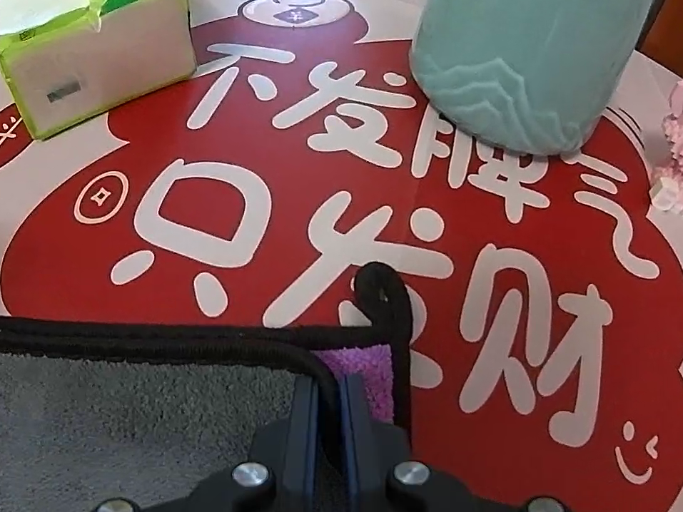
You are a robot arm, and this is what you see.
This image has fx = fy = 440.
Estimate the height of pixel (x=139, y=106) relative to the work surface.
It's 0 mm up.

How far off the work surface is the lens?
The camera is at 144 mm.

